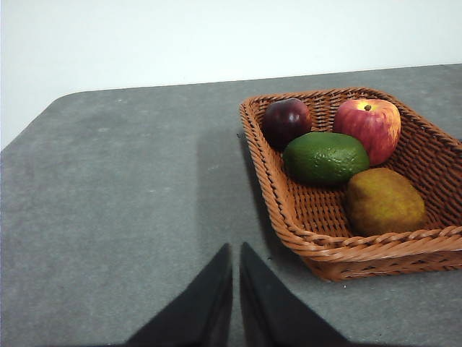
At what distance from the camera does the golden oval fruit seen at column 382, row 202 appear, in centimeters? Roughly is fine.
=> Close to 25 cm.
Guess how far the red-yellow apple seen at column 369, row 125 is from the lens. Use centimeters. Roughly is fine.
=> 34 cm.
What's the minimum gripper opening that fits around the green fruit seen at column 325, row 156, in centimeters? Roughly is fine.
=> My estimate is 6 cm.
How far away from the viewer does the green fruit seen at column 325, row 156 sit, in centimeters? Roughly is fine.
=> It's 31 cm away.
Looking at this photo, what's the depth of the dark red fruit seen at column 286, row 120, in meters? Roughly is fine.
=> Its depth is about 0.38 m.
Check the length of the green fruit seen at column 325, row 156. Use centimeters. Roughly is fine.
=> I make the green fruit seen at column 325, row 156 about 8 cm.
